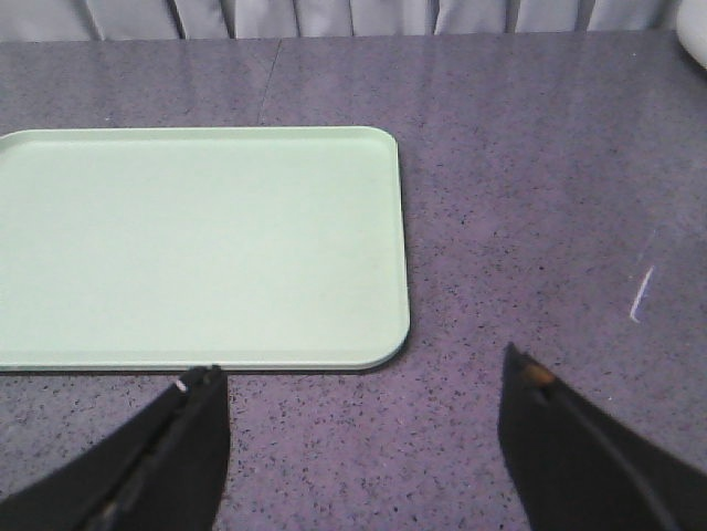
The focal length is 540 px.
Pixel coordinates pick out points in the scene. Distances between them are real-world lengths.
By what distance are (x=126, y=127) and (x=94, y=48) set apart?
21.6cm

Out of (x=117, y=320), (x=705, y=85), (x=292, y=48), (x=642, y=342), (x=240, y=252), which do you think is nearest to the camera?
(x=642, y=342)

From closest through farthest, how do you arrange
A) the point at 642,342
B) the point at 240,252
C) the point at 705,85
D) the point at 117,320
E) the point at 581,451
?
the point at 581,451 → the point at 642,342 → the point at 117,320 → the point at 240,252 → the point at 705,85

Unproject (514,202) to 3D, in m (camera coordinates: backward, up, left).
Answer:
(-0.436, 0.040, -0.131)

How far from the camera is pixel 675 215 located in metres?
0.418

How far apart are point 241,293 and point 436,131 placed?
0.843ft

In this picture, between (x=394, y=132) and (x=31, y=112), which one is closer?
(x=394, y=132)

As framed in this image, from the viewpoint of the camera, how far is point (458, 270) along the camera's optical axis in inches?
15.09

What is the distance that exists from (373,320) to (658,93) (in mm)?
410

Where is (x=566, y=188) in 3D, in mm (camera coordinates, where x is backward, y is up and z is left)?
(-447, 52, -176)

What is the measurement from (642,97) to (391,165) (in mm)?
277

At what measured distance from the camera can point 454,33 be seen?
0.674 meters

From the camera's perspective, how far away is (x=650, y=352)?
32.9 cm

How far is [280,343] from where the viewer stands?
34.1 cm

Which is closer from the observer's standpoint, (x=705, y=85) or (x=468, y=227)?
(x=468, y=227)

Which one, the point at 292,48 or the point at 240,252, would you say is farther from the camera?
the point at 292,48

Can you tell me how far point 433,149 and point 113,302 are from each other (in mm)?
295

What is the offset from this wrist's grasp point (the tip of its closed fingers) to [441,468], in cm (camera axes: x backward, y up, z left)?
(-16.6, -7.9, -4.4)

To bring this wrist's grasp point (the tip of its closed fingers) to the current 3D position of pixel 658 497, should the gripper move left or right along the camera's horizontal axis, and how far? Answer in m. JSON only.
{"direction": "right", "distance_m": 0.034}

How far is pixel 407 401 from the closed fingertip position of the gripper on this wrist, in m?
0.203

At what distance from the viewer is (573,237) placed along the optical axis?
405mm

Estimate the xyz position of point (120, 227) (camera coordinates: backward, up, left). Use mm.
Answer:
(-421, 19, 176)

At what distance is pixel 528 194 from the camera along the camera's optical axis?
0.444 meters

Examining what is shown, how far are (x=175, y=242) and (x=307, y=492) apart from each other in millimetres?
214

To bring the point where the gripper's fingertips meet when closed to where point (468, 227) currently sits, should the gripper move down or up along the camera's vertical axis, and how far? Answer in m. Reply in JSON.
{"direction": "up", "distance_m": 0.051}

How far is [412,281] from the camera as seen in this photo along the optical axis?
0.378m

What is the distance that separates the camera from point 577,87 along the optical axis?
22.33 inches
